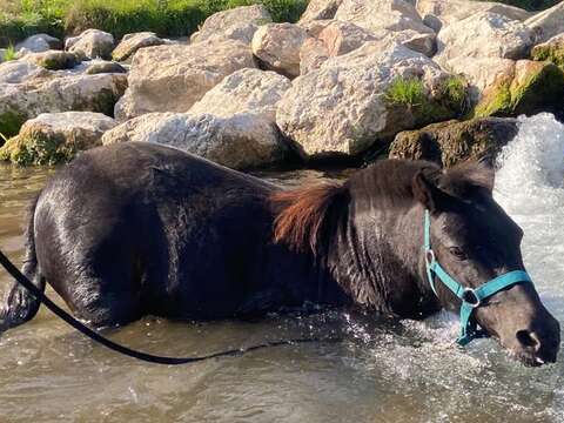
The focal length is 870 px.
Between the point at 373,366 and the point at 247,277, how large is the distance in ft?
3.21

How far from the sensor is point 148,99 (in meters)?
14.0

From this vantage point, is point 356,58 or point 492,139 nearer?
point 492,139

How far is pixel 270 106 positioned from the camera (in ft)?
39.2

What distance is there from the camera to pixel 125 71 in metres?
17.8

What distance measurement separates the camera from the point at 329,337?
16.6ft

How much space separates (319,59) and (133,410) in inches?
392

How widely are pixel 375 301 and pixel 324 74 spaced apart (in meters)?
6.65

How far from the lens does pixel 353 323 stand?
16.7ft

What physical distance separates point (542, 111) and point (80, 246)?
703 cm

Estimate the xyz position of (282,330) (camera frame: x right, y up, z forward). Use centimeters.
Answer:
(0, -71, 519)

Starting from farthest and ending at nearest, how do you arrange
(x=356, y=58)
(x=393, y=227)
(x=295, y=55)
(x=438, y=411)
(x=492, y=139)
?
(x=295, y=55), (x=356, y=58), (x=492, y=139), (x=393, y=227), (x=438, y=411)

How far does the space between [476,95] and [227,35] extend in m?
7.55

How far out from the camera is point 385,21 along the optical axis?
15715mm

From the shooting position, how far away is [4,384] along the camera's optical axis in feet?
15.5

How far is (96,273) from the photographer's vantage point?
507cm

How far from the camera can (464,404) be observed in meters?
4.19

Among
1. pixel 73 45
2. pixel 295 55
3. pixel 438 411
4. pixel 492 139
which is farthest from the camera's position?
pixel 73 45

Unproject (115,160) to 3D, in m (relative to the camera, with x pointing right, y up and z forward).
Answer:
(-1.03, 0.32, 5.41)

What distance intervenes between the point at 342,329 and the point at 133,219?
139 centimetres

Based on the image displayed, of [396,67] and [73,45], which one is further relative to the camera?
[73,45]

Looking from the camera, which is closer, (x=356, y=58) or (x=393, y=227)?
(x=393, y=227)

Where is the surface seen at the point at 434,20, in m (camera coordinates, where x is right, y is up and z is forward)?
(3.01, 3.78, 17.15)
